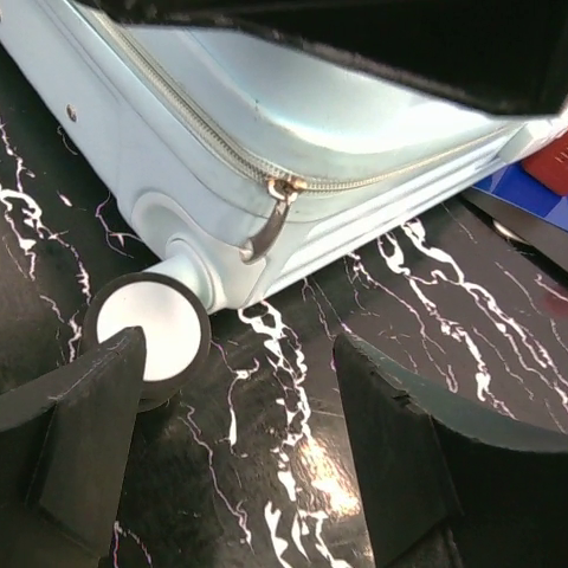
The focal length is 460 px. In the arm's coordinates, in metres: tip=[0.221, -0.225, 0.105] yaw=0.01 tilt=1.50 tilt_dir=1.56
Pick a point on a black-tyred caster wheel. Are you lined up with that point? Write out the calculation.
Black-tyred caster wheel: at (152, 301)
Where the gripper would land if lowered straight down: (181, 441)
Error right in the image ≈ -0.028 m
Error up in the image ≈ 0.039 m
Image right, in the arm's axes = (cos(yaw), sin(yaw)) = (cos(0.01), sin(0.01)) = (1.000, 0.010)
Image up, in the arm's axes = (-sin(yaw), cos(yaw)) = (-0.010, 1.000)
Move = error right × image right + error up × image up = -0.028 × (1.000, 0.010) + 0.039 × (-0.010, 1.000) = (-0.028, 0.039) m
Goal = tip + move = (0.221, -0.225) + (-0.028, 0.039) = (0.193, -0.186) m
Distance to move = √((-0.028)² + 0.039²) = 0.048 m
Lined up (within 0.02 m)? 0.048 ≥ 0.02, so no
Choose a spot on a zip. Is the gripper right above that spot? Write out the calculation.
Zip: at (285, 186)
Where the gripper would land if lowered straight down: (181, 441)
Error right in the image ≈ 0.007 m
Error up in the image ≈ 0.051 m
Image right, in the arm's axes = (cos(yaw), sin(yaw)) = (cos(0.01), sin(0.01)) = (1.000, 0.010)
Image up, in the arm's axes = (-sin(yaw), cos(yaw)) = (-0.010, 1.000)
Move = error right × image right + error up × image up = 0.007 × (1.000, 0.010) + 0.051 × (-0.010, 1.000) = (0.006, 0.051) m
Goal = tip + move = (0.221, -0.225) + (0.006, 0.051) = (0.227, -0.174) m
Distance to move = √(0.006² + 0.051²) = 0.051 m
Lined up (within 0.02 m)? 0.051 ≥ 0.02, so no
